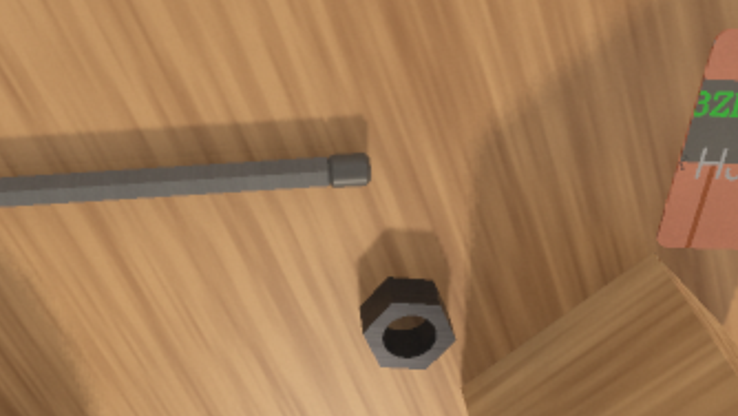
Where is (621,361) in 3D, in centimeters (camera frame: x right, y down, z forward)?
(5.5, 3.4, 19.4)

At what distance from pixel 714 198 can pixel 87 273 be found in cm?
14.6

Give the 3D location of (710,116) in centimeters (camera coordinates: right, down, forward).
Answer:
(7.4, -2.0, 19.0)

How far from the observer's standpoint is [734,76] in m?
0.185

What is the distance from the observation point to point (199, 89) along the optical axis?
0.576 feet

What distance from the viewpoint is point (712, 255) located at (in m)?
0.211

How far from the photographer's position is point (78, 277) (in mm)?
197

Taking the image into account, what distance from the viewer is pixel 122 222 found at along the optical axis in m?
0.191

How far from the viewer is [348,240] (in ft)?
0.652

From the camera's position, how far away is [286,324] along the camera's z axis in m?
0.210

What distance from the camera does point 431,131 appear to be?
186 mm
